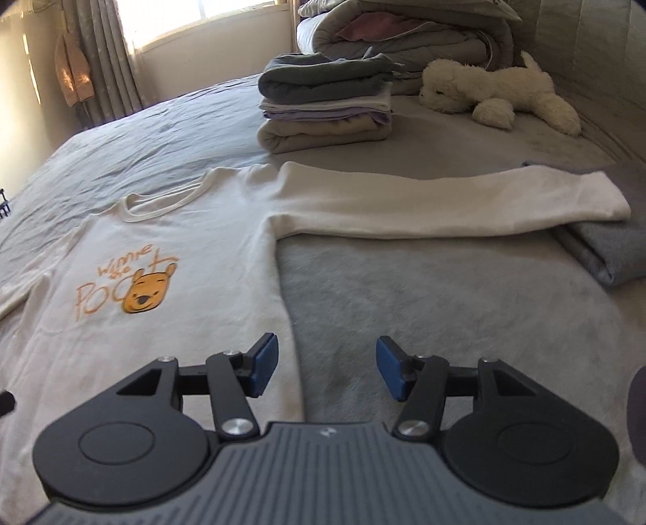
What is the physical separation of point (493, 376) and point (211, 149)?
52.2cm

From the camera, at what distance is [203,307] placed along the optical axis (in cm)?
20.7

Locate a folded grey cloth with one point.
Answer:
(606, 250)

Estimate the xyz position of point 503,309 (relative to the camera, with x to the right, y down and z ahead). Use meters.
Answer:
(0.122, 0.028, 0.179)

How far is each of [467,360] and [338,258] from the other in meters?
0.124

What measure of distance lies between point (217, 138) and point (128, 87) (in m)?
2.200

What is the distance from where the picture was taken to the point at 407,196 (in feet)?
0.937

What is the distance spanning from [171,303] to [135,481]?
0.200 m

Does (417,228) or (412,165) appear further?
(412,165)

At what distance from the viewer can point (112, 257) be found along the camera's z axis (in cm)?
27.6

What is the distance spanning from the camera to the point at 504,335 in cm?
16.6

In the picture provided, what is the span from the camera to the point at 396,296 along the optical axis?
0.659 feet

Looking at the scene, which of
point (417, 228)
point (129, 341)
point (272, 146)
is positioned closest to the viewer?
point (129, 341)

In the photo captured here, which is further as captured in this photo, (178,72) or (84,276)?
(178,72)

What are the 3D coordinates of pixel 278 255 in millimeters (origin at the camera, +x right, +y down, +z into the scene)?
(-39, -10, 245)

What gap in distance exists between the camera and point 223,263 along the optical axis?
24.0 centimetres

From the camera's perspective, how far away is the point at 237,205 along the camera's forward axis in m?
0.306

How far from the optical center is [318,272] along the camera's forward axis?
227 millimetres

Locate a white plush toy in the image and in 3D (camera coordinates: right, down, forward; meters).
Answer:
(497, 93), at (0.305, -0.312, 0.405)
